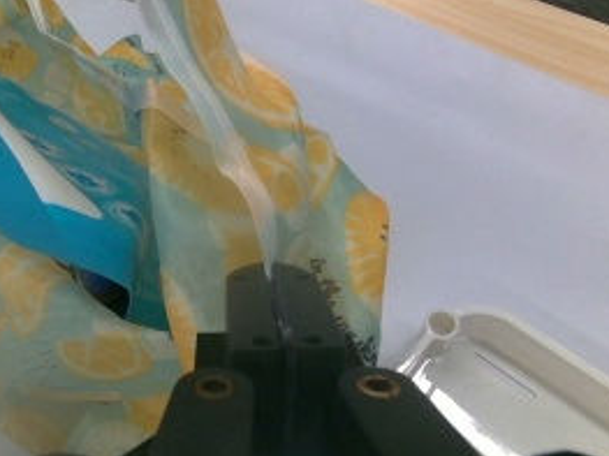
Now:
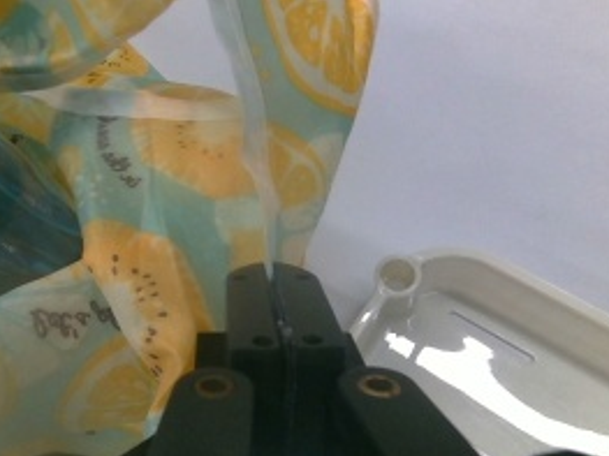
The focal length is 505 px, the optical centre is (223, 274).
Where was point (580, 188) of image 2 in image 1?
[582, 270]
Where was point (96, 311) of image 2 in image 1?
hidden
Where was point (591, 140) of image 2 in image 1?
[593, 234]
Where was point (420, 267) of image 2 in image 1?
[459, 319]
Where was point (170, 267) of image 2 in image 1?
hidden
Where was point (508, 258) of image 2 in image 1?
[523, 318]
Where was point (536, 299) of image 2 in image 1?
[542, 352]
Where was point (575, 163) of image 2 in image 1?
[580, 250]
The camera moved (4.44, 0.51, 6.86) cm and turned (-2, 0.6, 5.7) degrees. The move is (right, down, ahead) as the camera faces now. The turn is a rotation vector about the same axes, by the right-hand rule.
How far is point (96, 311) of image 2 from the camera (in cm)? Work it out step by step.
In image 1: hidden, so can't triangulate
Depth by eye ≈ 12.1 cm
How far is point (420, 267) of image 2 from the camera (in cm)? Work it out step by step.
In image 1: (459, 319)
Lens distortion: small
Without the rotation = (459, 319) rotated by (2, -0.6, -5.7) degrees = (455, 278)
Parallax in x = 455 - 420 = 35 px
Pixels from centre = 455 - 223 = 232 px
Depth = (focal length * move right - pixels from centre * move ahead) / parallax = (505 * 4.44 - 232 * 6.86) / 35 = (2242.2 - 1591.52) / 35 = 650.68 / 35 = 18.6 cm
